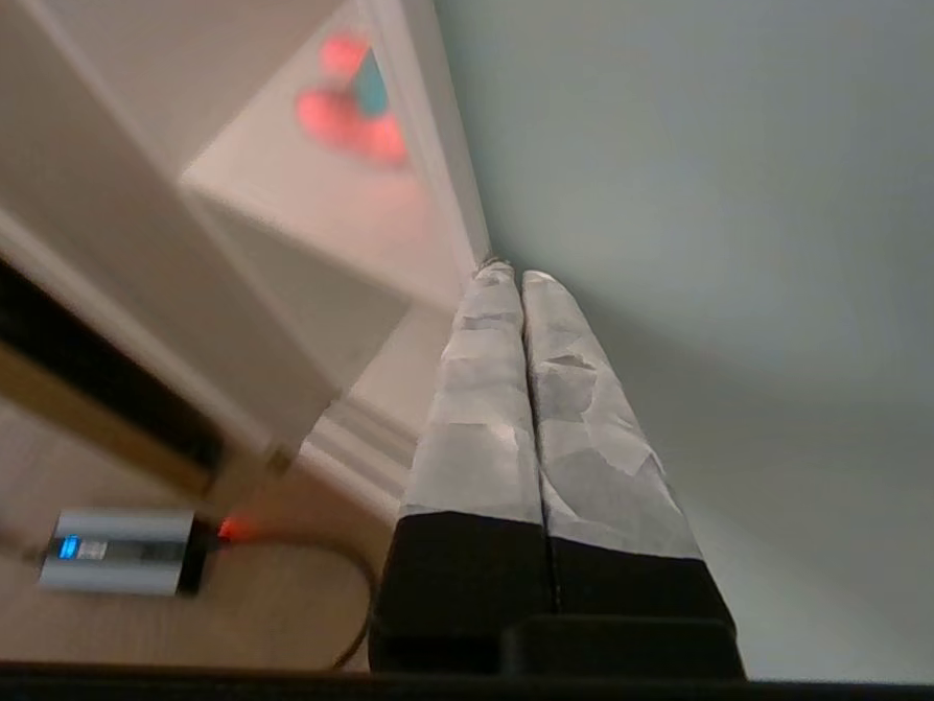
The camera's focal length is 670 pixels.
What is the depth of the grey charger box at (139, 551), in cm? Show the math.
Physical size ≈ 24.1 cm
Edge pixels: (46, 550), (207, 553)
Apparent size = √((207 − 46)² + (553 − 550)²) = 161 px
Depth = focal length × physical size / apparent size = 670 × 24.1 / 161 = 100.3 cm
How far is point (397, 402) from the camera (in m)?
0.973
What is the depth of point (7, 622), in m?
1.002
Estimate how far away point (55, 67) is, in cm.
49.6
